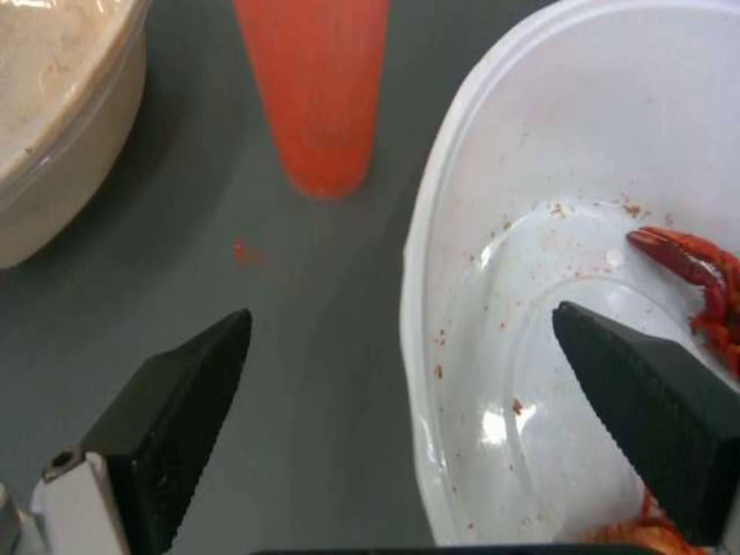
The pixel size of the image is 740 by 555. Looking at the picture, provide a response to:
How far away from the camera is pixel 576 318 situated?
110 mm

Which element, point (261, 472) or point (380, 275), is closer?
point (261, 472)

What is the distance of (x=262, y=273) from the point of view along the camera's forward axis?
0.205 meters

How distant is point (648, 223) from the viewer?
0.211 meters

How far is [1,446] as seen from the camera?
173 millimetres

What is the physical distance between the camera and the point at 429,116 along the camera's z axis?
24.0cm

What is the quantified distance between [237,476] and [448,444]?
0.326 feet

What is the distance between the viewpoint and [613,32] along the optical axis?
0.510 feet

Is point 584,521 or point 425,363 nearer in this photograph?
point 425,363

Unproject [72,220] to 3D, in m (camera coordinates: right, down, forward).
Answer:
(-0.172, -0.025, 0.212)

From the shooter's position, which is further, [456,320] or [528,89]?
[456,320]

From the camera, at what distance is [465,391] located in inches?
7.35

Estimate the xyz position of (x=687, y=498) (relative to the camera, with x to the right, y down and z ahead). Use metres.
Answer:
(0.064, 0.033, 0.075)

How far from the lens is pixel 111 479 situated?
7.0 cm

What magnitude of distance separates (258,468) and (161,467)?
4.13 inches

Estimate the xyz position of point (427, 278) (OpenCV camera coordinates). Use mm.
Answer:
(16, 0, 109)

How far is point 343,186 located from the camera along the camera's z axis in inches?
8.53

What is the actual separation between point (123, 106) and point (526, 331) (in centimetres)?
23.2

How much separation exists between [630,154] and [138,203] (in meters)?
0.274

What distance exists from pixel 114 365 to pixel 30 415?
3.9cm

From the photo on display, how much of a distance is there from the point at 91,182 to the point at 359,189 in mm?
140

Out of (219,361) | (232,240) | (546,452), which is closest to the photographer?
(219,361)

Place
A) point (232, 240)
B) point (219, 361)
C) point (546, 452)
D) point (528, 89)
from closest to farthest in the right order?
point (219, 361) < point (528, 89) < point (546, 452) < point (232, 240)
